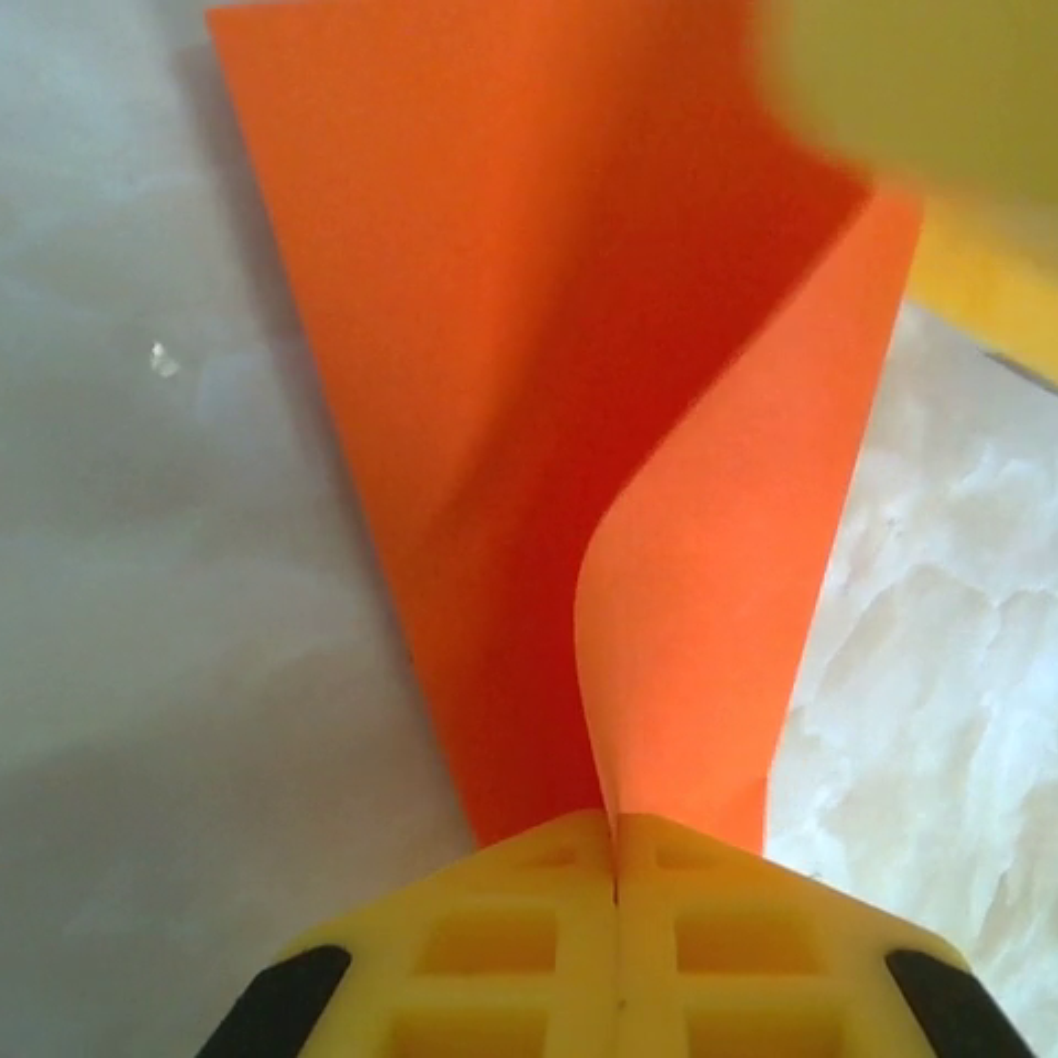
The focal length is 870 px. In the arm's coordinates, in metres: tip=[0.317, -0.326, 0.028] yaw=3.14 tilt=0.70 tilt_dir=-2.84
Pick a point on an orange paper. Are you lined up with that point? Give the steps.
Orange paper: at (693, 616)
Going straight down, the gripper lands at: (571, 816)
Offset right in the picture ~ 0.019 m
Offset up in the picture ~ 0.021 m
Picture right, in the arm's axes = (cos(yaw), sin(yaw)) = (cos(3.14), sin(3.14)) = (-1.000, 0.002)
Picture up, in the arm's axes = (-sin(yaw), cos(yaw)) = (-0.002, -1.000)
Move = offset right * picture right + offset up * picture up = 0.019 * (-1.000, 0.002) + 0.021 * (-0.002, -1.000) = (-0.019, -0.021) m
Goal = tip + move = (0.317, -0.326) + (-0.019, -0.021) = (0.298, -0.347) m
Distance to move = sqrt((-0.019)**2 + (-0.021)**2) = 0.028 m
Lined up (within 0.02 m)? 0.028 >= 0.02, so no
